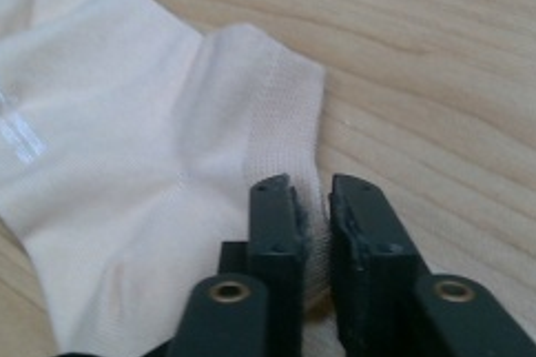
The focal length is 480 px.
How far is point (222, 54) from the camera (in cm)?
13.7
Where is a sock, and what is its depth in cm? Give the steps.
Location: (114, 118)
Edge pixels: (8, 225), (266, 37)
Apparent size = √((266 − 8)² + (225 − 37)²) = 319 px
True size ≈ 8.2 cm
Distance = focal length × true size ÷ apparent size = 480 × 8.2 ÷ 319 = 12.3 cm
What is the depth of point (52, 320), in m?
0.097
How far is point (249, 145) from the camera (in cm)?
11.3
